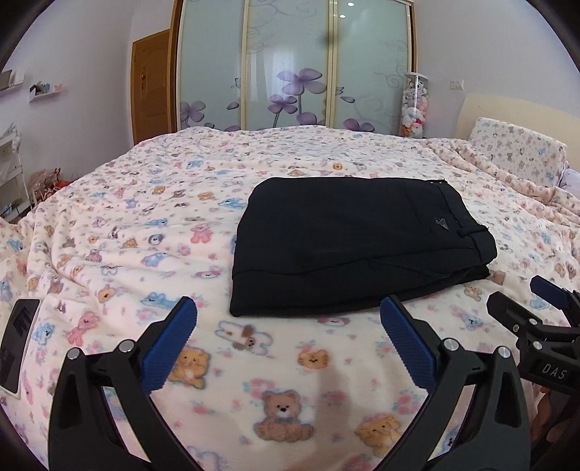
[request] Along the viewing direction, how far away is point (181, 313) in millimeters? Tell me briefly.
[reply] Around 90 millimetres.
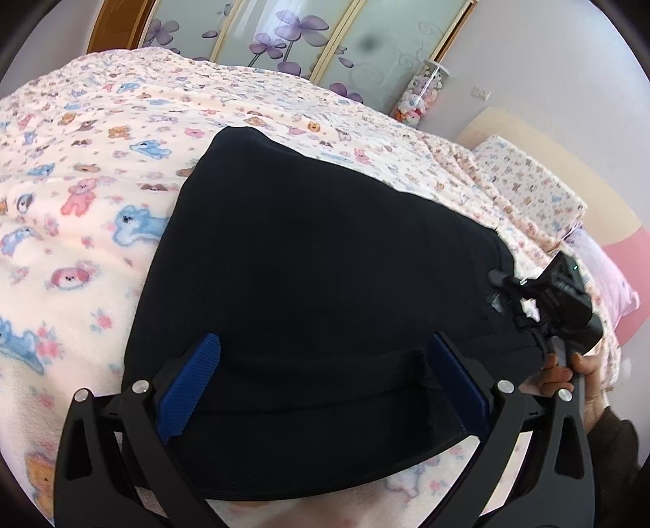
[request] Along the viewing direction, how far away is point (312, 133) in millimeters? Tell me briefly.
[reply] Around 391 millimetres.
